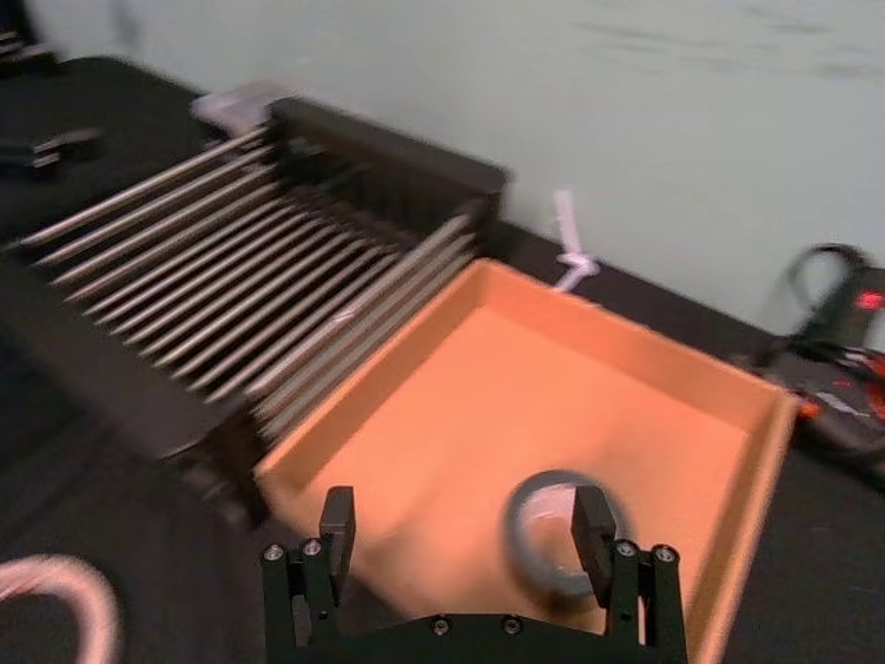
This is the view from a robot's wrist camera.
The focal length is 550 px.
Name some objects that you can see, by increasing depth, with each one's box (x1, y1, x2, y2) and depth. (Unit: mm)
- gray tape roll: [503, 470, 624, 600]; 260 mm
- black red electronic device: [755, 245, 885, 483]; 298 mm
- black clamp: [0, 129, 104, 177]; 311 mm
- orange box: [256, 260, 795, 664]; 345 mm
- black roller conveyor: [0, 98, 506, 520]; 381 mm
- white zip tie: [553, 190, 600, 292]; 412 mm

